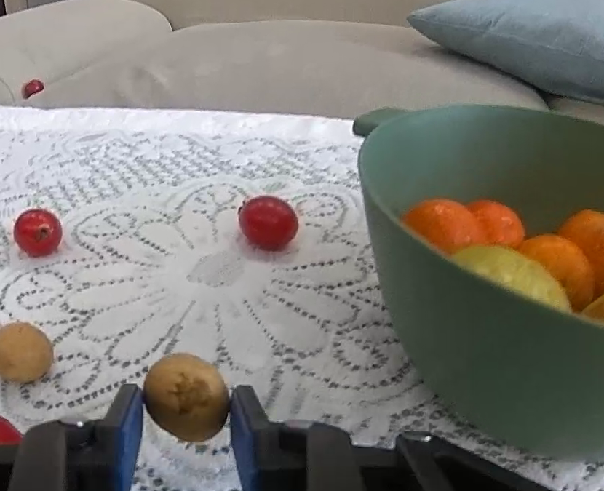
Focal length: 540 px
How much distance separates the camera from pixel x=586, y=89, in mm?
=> Approximately 630 mm
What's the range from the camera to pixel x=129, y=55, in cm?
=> Approximately 80.2 cm
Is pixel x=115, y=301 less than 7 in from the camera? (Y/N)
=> N
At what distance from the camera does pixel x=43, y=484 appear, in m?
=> Approximately 0.067 m
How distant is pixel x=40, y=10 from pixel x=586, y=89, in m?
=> Approximately 1.003 m
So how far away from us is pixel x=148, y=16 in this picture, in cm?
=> Approximately 113.3 cm
